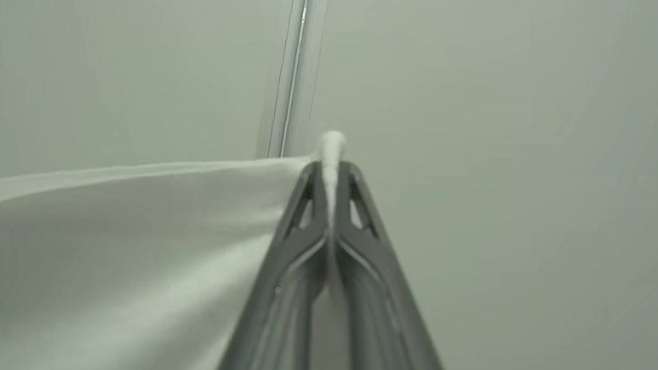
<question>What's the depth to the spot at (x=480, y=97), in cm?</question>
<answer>65 cm</answer>
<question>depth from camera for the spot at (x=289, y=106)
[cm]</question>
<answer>67 cm</answer>
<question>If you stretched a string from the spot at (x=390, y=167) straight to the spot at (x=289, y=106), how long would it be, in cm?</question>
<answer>19 cm</answer>
